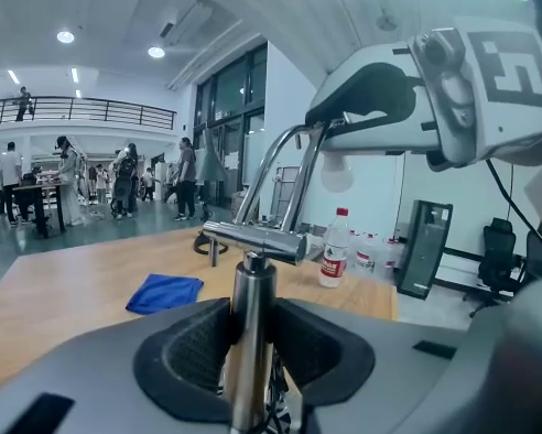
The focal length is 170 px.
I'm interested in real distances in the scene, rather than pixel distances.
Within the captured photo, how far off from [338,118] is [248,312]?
0.166 meters

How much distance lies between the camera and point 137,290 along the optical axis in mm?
319

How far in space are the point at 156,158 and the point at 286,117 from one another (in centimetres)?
479.8

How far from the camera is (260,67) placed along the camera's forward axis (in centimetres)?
324.1

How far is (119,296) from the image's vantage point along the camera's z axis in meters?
0.278

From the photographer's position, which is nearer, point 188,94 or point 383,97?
point 383,97

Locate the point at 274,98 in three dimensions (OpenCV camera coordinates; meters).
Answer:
(0.119, -2.236, 2.778)

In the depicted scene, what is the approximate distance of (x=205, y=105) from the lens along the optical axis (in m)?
4.293

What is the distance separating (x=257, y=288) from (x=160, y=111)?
654.4 centimetres

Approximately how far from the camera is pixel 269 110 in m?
2.884

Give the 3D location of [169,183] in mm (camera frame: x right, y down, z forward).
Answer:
(-3304, -1125, 4779)

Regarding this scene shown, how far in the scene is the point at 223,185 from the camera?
434.8 cm

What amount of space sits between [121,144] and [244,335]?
623.2 cm

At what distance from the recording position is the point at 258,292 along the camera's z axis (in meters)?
0.085

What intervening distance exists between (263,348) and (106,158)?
6184mm

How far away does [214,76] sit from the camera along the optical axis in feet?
13.066

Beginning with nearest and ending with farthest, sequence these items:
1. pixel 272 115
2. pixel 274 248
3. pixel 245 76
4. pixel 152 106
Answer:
1. pixel 274 248
2. pixel 272 115
3. pixel 245 76
4. pixel 152 106

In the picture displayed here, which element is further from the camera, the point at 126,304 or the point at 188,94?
the point at 188,94

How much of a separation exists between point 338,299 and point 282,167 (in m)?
2.756

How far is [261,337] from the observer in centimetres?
8.6

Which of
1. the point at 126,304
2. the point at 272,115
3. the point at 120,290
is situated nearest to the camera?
the point at 126,304

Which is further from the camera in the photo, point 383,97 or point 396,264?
point 396,264

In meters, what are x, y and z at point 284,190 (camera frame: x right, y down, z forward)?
(0.248, -0.479, 2.938)
